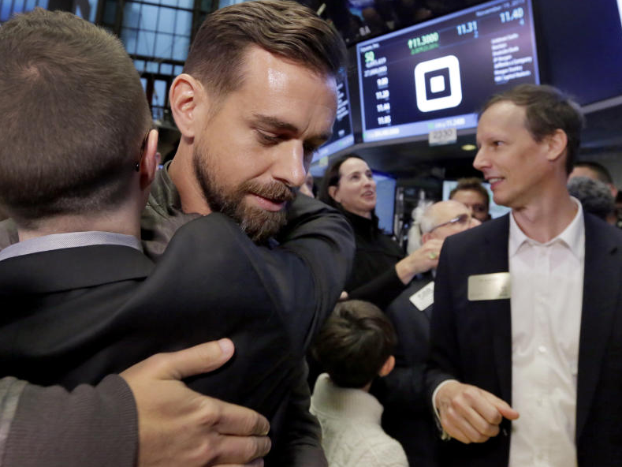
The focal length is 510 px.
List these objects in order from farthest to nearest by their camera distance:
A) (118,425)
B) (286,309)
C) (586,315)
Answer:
(586,315)
(286,309)
(118,425)

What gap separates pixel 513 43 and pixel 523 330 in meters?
2.09

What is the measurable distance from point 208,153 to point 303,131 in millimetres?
221

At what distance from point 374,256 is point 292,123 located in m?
2.03

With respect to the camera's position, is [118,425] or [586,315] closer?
[118,425]

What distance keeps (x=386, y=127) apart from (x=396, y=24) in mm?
846

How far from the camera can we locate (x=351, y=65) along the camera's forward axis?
3984mm

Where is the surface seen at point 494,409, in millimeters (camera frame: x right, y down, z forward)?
(539, 515, 1510)

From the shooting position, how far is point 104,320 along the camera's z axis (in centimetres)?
63

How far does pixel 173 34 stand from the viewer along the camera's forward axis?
16284 mm

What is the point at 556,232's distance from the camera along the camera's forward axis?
6.25 feet

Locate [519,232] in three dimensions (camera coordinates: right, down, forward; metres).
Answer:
(0.79, 0.00, 1.95)

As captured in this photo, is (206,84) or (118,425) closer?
(118,425)

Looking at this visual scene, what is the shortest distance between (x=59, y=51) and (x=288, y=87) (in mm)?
537

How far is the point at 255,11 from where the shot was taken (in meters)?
1.22

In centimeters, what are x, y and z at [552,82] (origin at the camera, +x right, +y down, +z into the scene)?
(141, -89, 300)

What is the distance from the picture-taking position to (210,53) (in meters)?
1.23

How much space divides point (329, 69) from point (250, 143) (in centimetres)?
29

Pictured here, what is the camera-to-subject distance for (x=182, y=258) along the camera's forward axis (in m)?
0.68

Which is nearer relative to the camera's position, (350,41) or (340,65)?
(340,65)

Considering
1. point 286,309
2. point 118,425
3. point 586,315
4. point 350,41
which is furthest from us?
point 350,41

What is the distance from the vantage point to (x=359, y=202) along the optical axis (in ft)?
10.5

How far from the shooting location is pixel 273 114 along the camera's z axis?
3.67 feet
